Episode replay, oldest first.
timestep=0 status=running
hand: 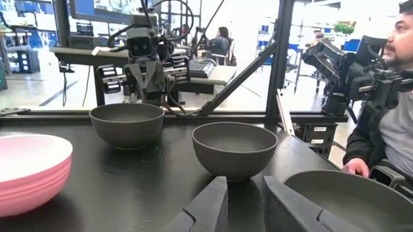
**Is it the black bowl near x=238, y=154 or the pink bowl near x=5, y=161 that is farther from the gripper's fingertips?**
The pink bowl

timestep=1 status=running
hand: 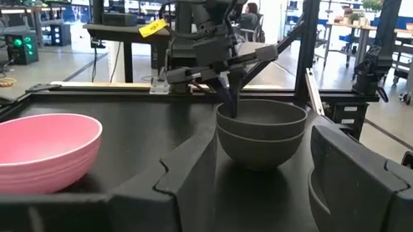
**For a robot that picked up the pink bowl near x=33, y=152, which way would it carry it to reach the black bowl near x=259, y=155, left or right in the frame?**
Right

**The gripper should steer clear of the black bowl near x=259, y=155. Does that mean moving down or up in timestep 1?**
Up

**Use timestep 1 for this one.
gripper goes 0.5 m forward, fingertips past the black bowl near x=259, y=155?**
Yes

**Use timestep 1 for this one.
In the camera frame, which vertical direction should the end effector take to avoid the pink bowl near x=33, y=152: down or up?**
Up

